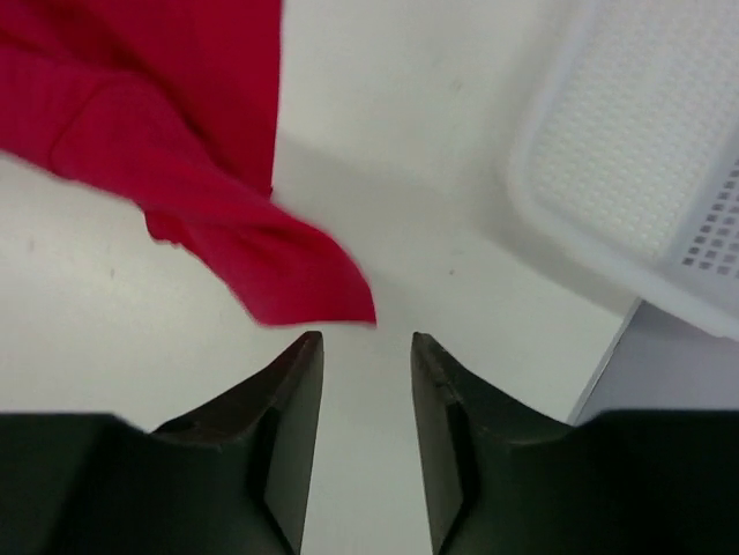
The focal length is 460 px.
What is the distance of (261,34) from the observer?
1.014ft

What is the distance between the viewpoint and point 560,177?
0.372 metres

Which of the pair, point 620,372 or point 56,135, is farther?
point 620,372

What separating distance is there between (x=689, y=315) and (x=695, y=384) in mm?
123

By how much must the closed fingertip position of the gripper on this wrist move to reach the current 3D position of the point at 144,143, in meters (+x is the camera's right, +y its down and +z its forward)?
(-0.137, -0.102, 0.131)

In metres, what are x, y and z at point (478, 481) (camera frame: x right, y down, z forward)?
(0.015, 0.026, 0.058)

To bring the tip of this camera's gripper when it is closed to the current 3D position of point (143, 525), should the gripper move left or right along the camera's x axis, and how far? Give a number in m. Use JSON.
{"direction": "left", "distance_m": 0.021}

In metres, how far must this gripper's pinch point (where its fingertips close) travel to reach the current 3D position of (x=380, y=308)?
0.216

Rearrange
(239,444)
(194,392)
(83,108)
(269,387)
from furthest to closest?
1. (194,392)
2. (83,108)
3. (269,387)
4. (239,444)

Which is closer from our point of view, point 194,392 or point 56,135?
point 56,135

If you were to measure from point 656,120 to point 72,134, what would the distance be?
0.441 m

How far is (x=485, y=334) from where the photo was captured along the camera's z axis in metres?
0.388

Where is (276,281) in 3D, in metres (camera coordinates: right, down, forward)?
(-0.064, 0.004, 0.329)

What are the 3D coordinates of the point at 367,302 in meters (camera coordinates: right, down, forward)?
(0.002, 0.021, 0.360)

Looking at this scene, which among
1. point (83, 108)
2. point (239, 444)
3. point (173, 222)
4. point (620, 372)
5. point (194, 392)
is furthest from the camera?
point (620, 372)

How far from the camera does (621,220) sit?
0.392m

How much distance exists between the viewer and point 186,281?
33.2cm

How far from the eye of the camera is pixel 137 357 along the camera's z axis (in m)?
0.334

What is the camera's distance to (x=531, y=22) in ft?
1.147

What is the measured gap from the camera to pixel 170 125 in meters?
0.287

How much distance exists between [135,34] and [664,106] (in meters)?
0.409

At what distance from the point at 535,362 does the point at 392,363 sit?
13.2 cm

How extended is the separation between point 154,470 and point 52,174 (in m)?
0.323

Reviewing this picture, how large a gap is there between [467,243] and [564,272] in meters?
0.095

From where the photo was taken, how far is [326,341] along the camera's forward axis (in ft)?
1.184

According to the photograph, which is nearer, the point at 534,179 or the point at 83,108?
the point at 83,108

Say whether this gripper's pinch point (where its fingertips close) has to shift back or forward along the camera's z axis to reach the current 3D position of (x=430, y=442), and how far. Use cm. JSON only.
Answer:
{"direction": "back", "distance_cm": 4.4}
